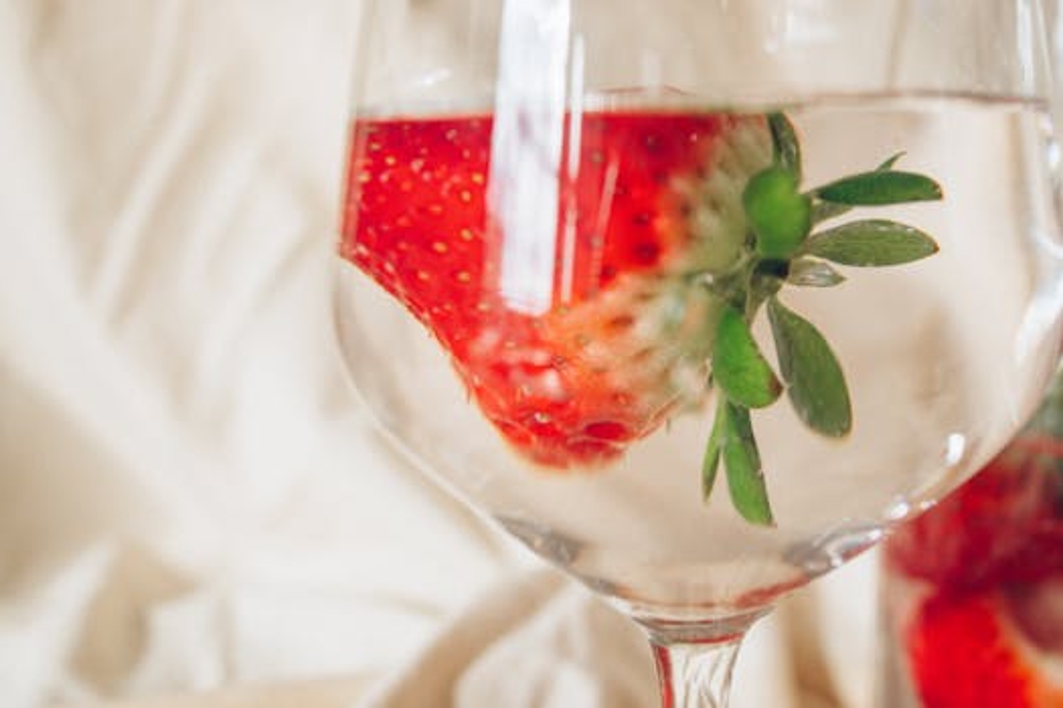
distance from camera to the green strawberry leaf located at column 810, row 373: 23.6 centimetres.
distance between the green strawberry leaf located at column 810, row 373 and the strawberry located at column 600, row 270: 2.5 centimetres.
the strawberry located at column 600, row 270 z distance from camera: 23.3 centimetres.
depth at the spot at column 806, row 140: 23.1 centimetres.
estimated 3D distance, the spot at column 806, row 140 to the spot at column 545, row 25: 3.1 centimetres.
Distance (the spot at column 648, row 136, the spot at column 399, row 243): 3.6 centimetres.
